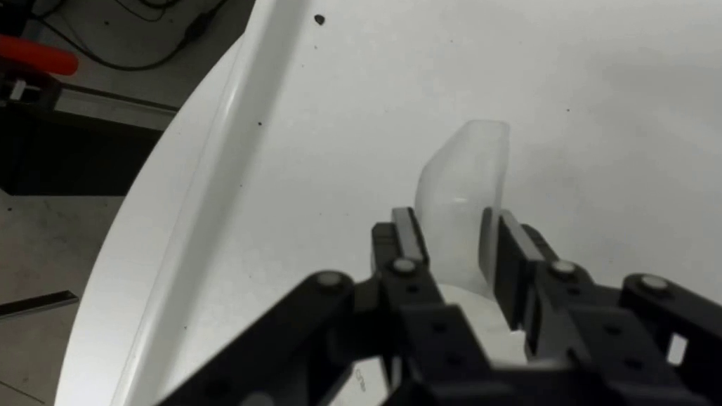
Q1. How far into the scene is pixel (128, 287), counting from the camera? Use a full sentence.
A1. The distance between the lens and pixel (128, 287) is 350 mm.

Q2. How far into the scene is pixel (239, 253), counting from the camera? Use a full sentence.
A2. The distance between the lens and pixel (239, 253) is 325 mm.

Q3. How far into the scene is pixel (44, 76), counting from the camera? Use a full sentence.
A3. The distance between the lens and pixel (44, 76) is 336 mm.

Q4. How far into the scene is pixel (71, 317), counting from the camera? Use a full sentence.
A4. The distance between the lens and pixel (71, 317) is 1290 mm.

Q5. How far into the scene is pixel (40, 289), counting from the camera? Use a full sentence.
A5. The distance between the lens and pixel (40, 289) is 1314 mm.

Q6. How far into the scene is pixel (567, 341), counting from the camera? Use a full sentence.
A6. The distance between the lens and pixel (567, 341) is 104 mm.

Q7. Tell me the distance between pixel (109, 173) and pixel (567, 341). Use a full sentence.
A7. The estimated distance from pixel (567, 341) to pixel (109, 173) is 578 mm.

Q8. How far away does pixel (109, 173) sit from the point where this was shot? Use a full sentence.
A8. In this image, the depth of pixel (109, 173) is roughly 578 mm.

